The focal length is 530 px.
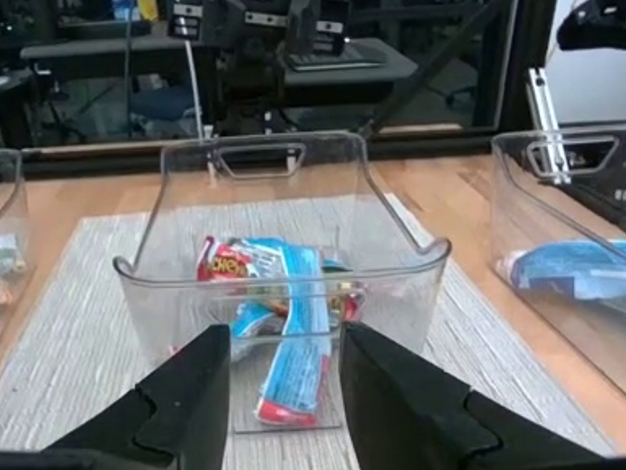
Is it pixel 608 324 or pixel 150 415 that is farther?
pixel 608 324

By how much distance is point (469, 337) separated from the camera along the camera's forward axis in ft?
1.260

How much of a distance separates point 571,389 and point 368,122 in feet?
1.624

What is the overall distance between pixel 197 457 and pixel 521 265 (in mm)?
411

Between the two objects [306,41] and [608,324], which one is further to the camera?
[306,41]

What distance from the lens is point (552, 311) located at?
413mm

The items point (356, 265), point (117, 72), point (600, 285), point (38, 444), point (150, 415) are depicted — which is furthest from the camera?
point (117, 72)

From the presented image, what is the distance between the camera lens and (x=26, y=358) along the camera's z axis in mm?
347

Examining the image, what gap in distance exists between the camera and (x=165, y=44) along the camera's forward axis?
997 mm

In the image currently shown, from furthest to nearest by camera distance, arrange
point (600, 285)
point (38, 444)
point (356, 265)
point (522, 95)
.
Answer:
point (522, 95) → point (356, 265) → point (600, 285) → point (38, 444)

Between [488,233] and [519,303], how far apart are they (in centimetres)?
12.8

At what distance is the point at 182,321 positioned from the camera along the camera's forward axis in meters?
0.262

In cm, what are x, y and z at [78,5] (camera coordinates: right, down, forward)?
(-51.4, -50.5, 110.9)

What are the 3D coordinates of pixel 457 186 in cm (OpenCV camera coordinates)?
(17.1, -5.8, 66.6)

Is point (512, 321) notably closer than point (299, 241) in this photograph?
Yes

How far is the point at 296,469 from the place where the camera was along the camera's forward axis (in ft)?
0.895

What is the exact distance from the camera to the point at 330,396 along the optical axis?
29.3cm

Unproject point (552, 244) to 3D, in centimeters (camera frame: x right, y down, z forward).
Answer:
(17.2, 0.8, 41.1)

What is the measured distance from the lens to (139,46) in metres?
0.989

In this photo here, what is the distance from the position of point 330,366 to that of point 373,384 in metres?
0.206

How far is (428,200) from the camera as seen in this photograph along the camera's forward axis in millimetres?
622

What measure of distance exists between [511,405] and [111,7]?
1312 millimetres

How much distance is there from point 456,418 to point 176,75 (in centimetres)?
103.9
